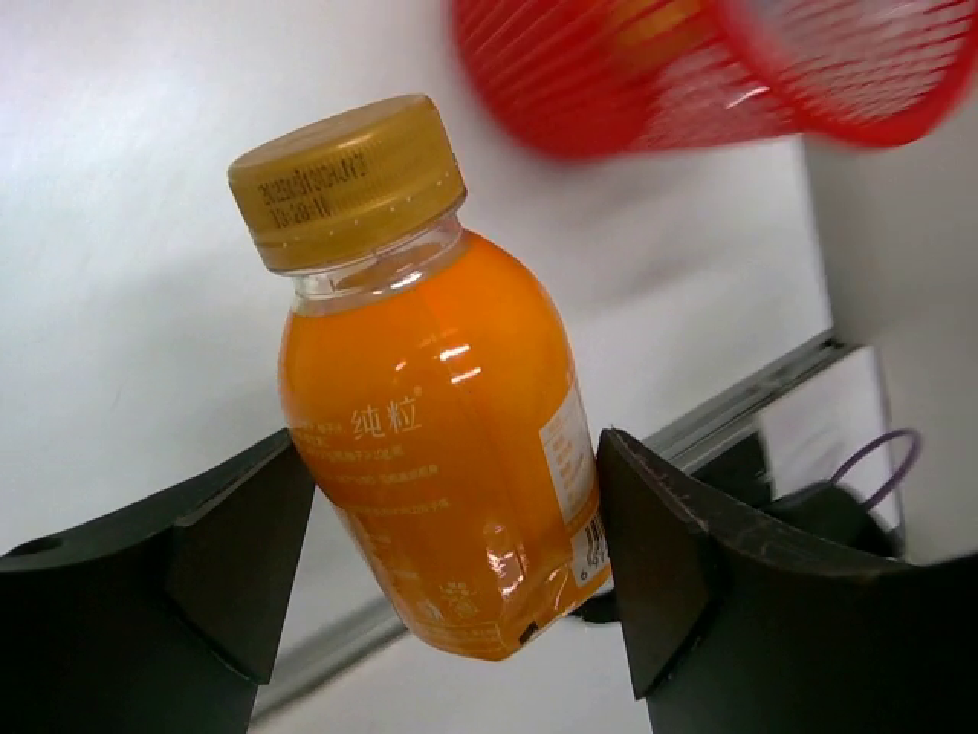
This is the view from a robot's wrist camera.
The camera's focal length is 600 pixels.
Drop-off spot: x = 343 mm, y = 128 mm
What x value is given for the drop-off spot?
The x value for the drop-off spot is 343 mm.
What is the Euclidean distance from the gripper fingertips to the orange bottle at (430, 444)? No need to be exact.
Roughly 5 cm.
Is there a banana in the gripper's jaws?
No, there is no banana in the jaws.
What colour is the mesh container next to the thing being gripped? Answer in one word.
Red
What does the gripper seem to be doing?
Holding a bottle
